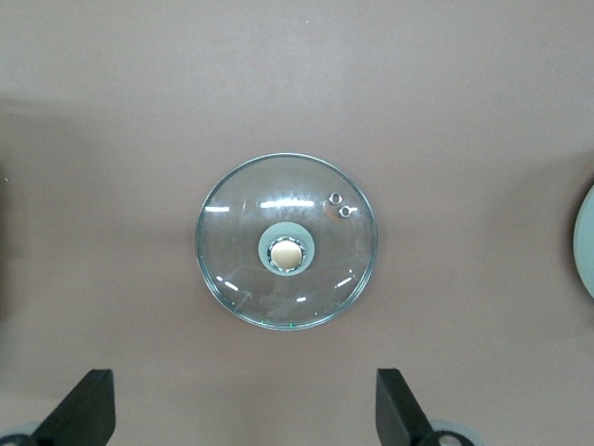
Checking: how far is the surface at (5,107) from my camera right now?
54.5 cm

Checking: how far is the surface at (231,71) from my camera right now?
54.5 cm

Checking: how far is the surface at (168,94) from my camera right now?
54.8 cm

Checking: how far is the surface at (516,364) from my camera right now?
63.1 cm

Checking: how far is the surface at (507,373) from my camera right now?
63.2 cm

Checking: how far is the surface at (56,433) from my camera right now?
11.4 cm

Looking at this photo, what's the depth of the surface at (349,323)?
61.3 cm

